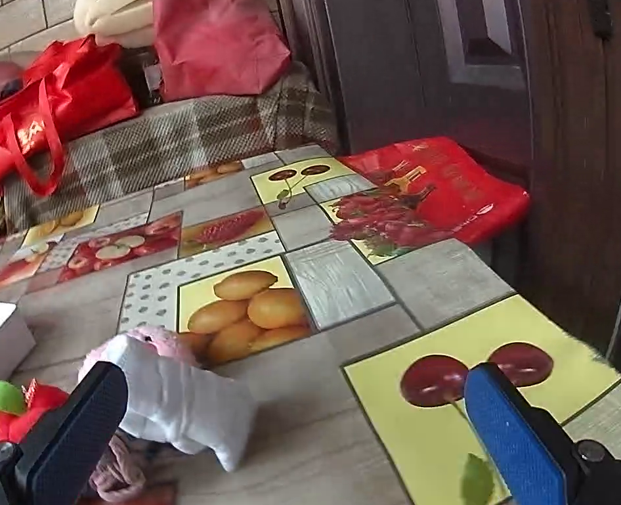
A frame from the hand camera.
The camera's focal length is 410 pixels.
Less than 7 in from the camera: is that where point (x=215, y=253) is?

no

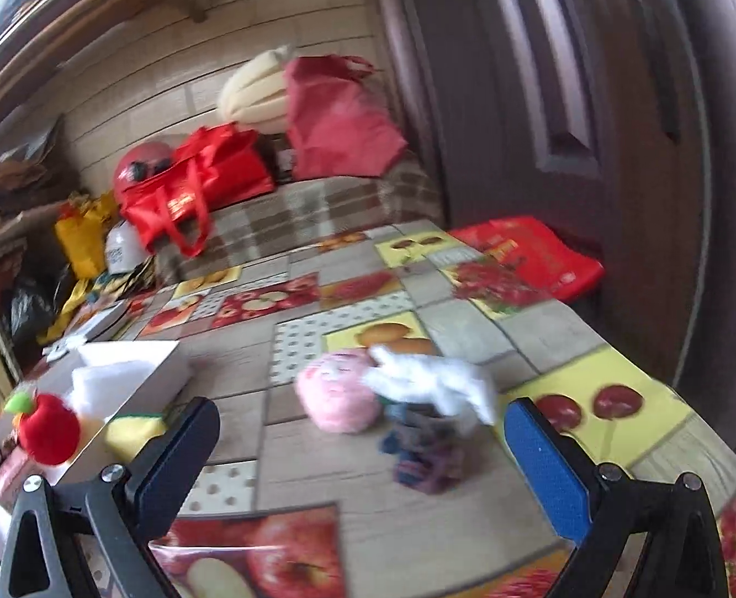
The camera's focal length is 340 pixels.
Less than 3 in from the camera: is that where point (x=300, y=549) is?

no

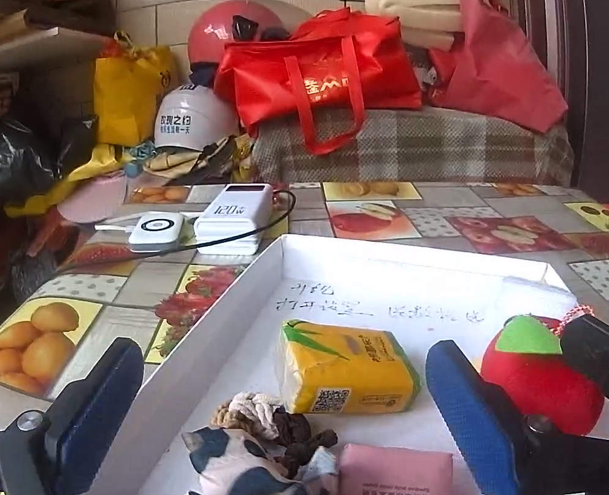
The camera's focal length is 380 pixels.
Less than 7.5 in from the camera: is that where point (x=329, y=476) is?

yes

